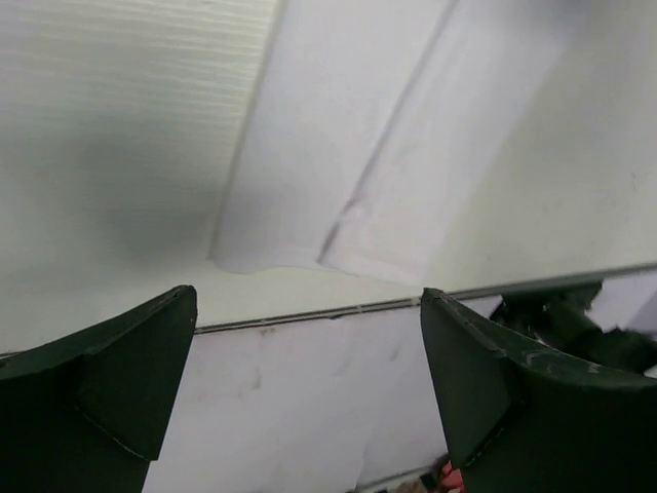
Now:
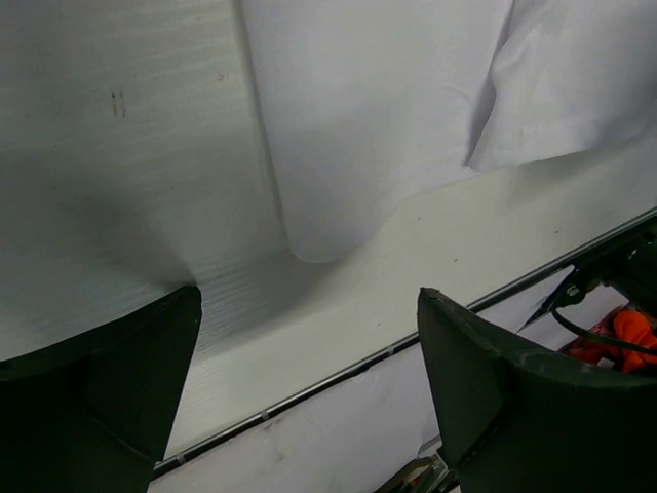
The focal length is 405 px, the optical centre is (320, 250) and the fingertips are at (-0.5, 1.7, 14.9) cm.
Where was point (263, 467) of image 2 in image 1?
[243, 386]
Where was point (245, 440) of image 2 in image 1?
[245, 336]
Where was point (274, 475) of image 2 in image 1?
[247, 403]
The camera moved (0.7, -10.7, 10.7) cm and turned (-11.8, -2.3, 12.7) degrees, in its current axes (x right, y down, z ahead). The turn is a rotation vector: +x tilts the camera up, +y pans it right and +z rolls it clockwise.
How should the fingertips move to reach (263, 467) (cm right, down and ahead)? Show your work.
Match in image 1: (243, 386)
Lens distortion: small
With the camera's turn undone = (243, 386) rotated by (11.8, 2.3, -12.7) degrees = (284, 309)
Parallax in y = 309 - 467 = -158 px
Pixels from centre = 309 - 250 = 59 px
Depth = (focal length * move down - pixels from centre * move ahead) / parallax = (405 * (-10.7) - 59 * 10.7) / (-158) = (-4333.5 - 631.3) / (-158) = -4964.8 / (-158) = 31.4 cm
Right of the camera ≈ -4.5 cm
Down from the camera ≈ 17.1 cm
From the fingertips = (right, down, depth) - fingertips = (-4.5, 17.1, 31.4) - (-0.5, 1.7, 14.9) = (-4.0, 15.4, 16.5) cm
Between the fingers? no
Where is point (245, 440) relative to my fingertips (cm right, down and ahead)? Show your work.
Match in image 1: (245, 336)
Lens distortion: small
With the camera's turn undone = (245, 336) rotated by (11.8, 2.3, -12.7) degrees = (274, 264)
Parallax in y = 264 - 440 = -176 px
Pixels from centre = 264 - 250 = 14 px
Depth = (focal length * move down - pixels from centre * move ahead) / parallax = (405 * (-10.7) - 14 * 10.7) / (-176) = (-4333.5 - 149.8) / (-176) = -4483.3 / (-176) = 25.5 cm
Right of the camera ≈ -4.8 cm
Down from the camera ≈ 12.1 cm
From the fingertips = (right, down, depth) - fingertips = (-4.8, 12.1, 25.5) - (-0.5, 1.7, 14.9) = (-4.3, 10.4, 10.6) cm
Between the fingers? no
